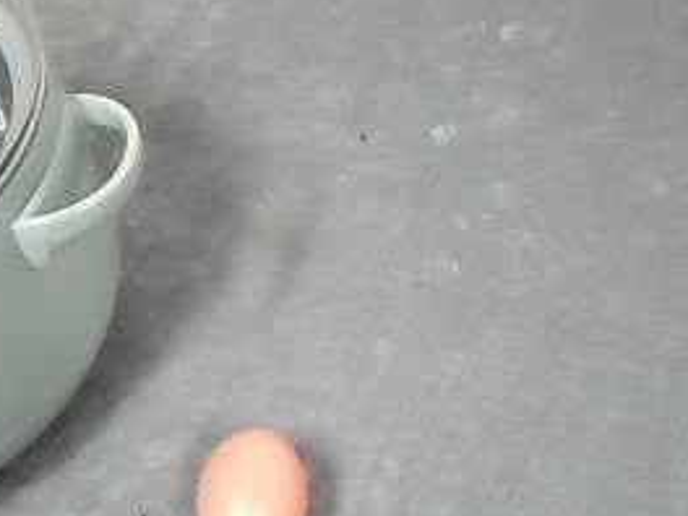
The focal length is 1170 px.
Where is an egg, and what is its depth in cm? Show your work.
Location: (256, 486)
Edges: (196, 499), (308, 499)
Size in pixels = 308 − 196 = 112 px
True size ≈ 4.2 cm
Depth = focal length × true size ÷ size in pixels = 1170 × 4.2 ÷ 112 = 43.9 cm
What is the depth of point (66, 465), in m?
0.495
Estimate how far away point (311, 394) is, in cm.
50.1
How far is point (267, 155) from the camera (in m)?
0.590
